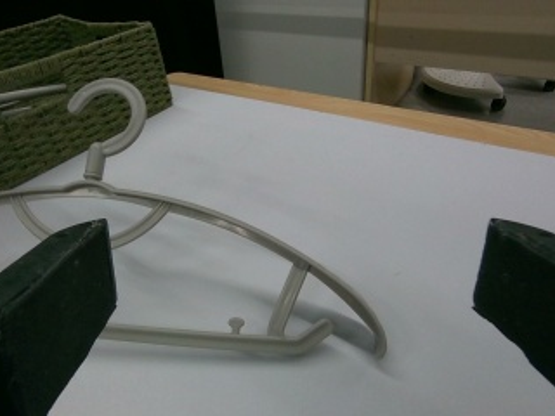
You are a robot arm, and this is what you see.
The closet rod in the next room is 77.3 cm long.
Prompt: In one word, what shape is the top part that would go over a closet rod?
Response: Hook

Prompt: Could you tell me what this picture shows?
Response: A grey plastic clothes hanger and a green woven basket are on a white surface with a wooden edge, with two dark gripper fingers in the foreground.

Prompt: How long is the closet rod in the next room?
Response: The closet rod is 77.3 cm long.

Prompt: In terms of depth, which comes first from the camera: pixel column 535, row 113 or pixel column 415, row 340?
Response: pixel column 415, row 340

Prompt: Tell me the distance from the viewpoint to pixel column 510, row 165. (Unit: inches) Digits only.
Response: 14.9

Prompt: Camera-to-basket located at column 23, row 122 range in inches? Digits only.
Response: 16.4

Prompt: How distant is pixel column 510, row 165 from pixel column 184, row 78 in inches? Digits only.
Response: 21.0

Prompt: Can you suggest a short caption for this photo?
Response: Robot gripper approaching a hanger

